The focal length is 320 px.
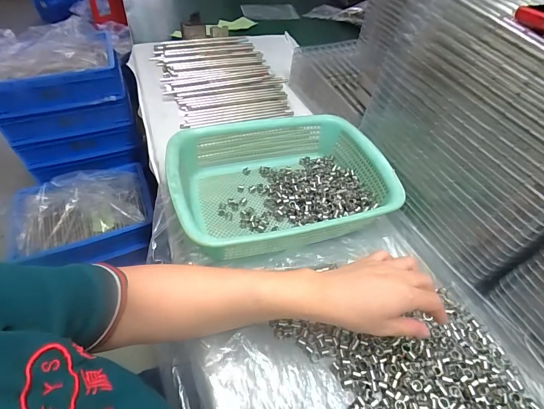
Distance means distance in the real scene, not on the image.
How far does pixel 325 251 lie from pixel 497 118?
0.246 meters

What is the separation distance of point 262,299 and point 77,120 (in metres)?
1.076

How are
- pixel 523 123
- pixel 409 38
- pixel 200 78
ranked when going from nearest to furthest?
pixel 523 123
pixel 409 38
pixel 200 78

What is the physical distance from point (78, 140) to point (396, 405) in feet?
3.995

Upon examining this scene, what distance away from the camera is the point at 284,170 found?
0.531 meters

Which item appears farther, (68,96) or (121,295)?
(68,96)

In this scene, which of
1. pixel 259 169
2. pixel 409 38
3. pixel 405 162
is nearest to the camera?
pixel 409 38

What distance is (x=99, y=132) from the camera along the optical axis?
1136 millimetres

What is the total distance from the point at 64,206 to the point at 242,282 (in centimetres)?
94.9

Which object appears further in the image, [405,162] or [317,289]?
[405,162]

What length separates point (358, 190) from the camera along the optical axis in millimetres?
487

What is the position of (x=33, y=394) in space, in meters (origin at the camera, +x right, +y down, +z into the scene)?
(-0.131, 0.104, 0.175)

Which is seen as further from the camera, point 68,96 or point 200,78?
point 68,96

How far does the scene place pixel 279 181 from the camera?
50.8cm

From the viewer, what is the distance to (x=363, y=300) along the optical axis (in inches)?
11.61

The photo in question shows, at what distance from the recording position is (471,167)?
0.355 meters

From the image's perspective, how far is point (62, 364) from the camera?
0.194 meters

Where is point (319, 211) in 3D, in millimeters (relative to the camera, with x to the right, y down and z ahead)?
(69, 10, 464)

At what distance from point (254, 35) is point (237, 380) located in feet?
2.910

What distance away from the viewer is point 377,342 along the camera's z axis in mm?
351

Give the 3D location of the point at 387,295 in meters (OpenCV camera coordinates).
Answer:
(0.107, 0.085, 0.296)

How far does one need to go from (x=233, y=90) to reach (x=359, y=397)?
59.1 centimetres

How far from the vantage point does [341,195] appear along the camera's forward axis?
47.9 centimetres
